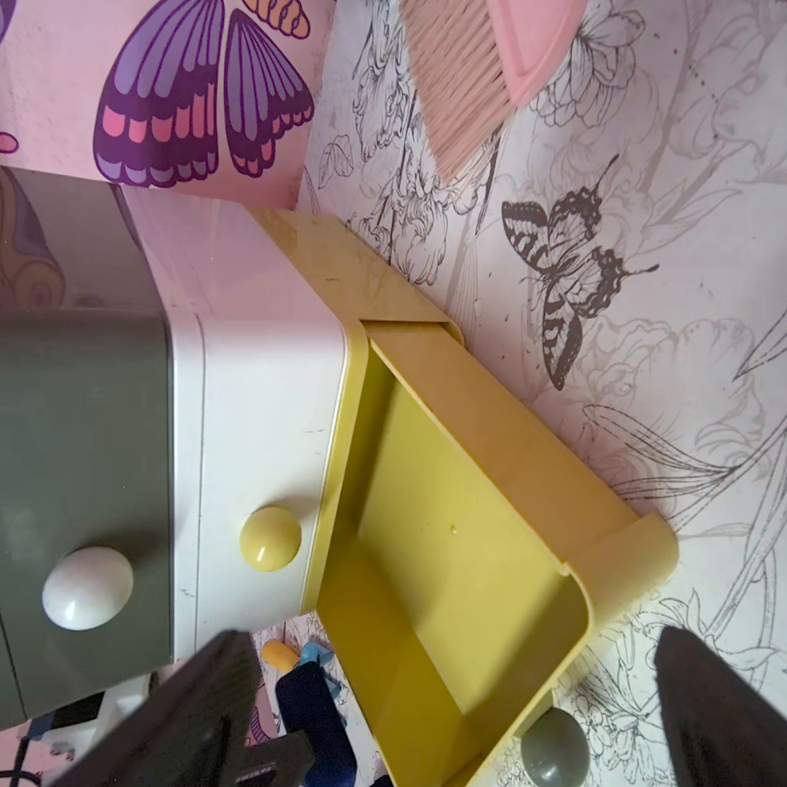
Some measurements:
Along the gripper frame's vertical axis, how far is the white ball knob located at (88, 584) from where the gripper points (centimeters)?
Move the gripper 4.9 centimetres down.

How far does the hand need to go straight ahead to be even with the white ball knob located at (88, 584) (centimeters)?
About 6.2 centimetres, forward only.

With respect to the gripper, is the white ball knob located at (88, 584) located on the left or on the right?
Should be left.

